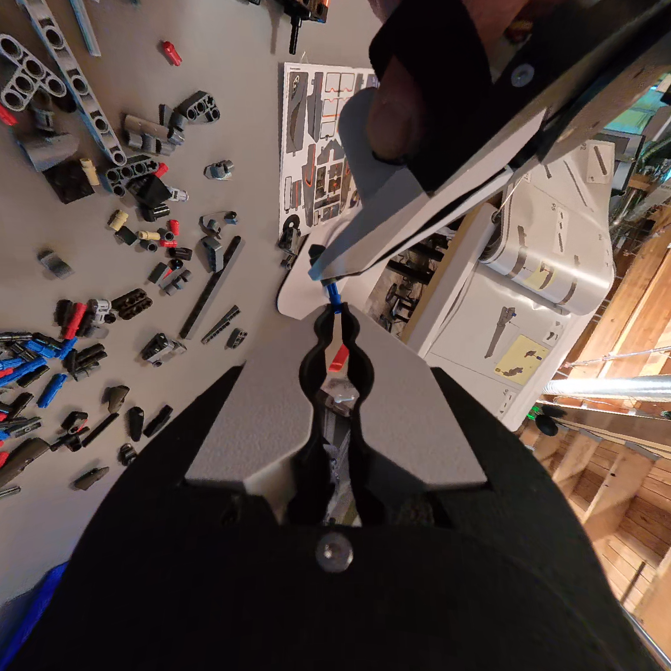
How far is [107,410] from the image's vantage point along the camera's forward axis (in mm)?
252

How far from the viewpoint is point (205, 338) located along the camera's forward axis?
305 mm

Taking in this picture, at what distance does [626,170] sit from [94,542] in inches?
36.91

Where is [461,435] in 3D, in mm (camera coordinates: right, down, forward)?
(30, 23, 73)

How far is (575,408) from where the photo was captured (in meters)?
4.147

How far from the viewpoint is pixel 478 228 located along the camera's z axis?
32.9 centimetres

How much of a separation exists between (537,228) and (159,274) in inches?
14.37

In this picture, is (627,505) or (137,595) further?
(627,505)

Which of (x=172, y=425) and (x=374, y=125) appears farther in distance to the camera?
(x=374, y=125)

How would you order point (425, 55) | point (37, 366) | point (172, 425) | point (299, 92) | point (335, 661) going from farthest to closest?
point (299, 92)
point (37, 366)
point (425, 55)
point (172, 425)
point (335, 661)

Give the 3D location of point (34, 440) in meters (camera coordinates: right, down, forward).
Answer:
(-0.201, 0.070, 0.210)

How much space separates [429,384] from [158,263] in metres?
0.219

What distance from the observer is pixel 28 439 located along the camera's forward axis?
8.24 inches

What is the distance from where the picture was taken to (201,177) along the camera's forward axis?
22.6 cm

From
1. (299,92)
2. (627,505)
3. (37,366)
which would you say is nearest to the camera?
(37,366)

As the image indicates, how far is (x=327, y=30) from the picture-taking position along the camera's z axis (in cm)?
25.5

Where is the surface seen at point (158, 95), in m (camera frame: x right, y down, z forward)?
(-0.100, -0.137, 0.179)

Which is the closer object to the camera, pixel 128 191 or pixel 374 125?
pixel 374 125

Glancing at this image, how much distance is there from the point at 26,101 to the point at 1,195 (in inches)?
1.72

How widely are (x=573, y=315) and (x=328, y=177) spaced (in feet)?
1.222

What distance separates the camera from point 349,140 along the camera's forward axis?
129 mm

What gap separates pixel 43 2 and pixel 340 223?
1.034 ft

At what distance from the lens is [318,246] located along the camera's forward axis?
0.512 ft
